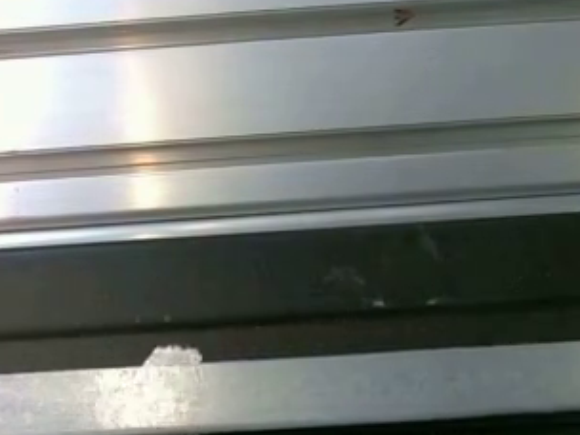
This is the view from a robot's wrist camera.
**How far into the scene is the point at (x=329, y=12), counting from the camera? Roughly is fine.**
Its depth is about 252 mm.

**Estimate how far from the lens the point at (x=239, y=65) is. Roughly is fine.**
Approximately 254 mm.

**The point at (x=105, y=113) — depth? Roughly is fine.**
The point at (x=105, y=113) sits about 256 mm away.

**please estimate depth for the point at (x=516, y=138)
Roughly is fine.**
That's 248 mm.

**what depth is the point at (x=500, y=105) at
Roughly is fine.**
Roughly 248 mm.

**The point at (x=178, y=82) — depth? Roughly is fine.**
About 255 mm from the camera.

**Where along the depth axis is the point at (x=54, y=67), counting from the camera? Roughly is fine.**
Somewhere near 257 mm.

